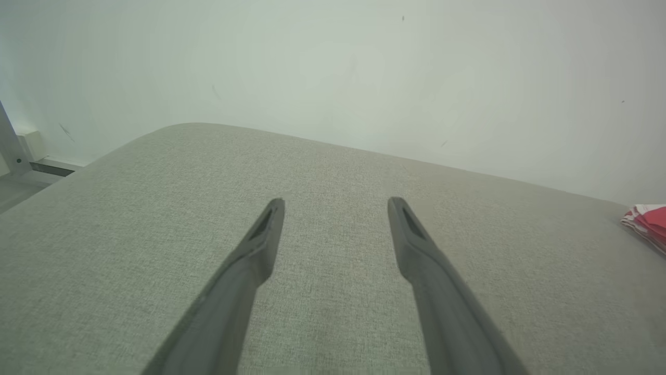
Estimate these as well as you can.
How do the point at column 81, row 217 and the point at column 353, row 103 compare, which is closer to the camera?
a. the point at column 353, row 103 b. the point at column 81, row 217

b

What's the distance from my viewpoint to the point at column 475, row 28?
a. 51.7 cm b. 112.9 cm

a

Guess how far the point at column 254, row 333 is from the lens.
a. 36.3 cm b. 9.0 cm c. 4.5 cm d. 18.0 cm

d

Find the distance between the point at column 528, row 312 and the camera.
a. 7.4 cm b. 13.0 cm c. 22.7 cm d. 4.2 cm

c

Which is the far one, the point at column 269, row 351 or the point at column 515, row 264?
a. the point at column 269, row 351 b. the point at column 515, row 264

b

